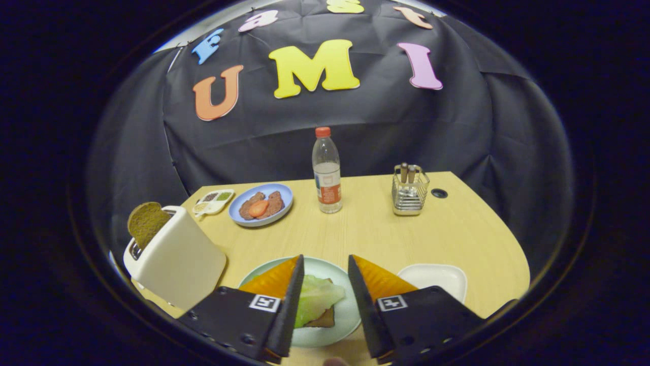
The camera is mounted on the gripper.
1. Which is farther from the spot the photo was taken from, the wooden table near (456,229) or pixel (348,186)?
Pixel (348,186)
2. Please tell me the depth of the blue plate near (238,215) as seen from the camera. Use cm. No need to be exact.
43 cm
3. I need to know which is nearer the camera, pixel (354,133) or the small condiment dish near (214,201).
The small condiment dish near (214,201)
